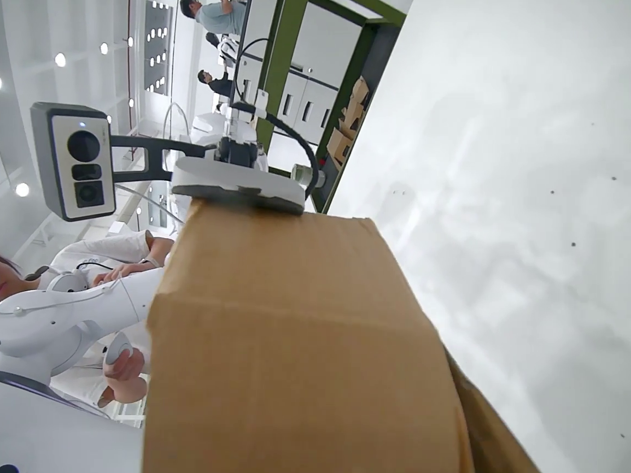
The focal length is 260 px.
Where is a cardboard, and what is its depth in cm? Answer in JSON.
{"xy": [301, 367], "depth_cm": 6.1}
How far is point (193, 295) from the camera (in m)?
0.07
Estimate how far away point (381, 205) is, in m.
0.43
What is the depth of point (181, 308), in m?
0.06
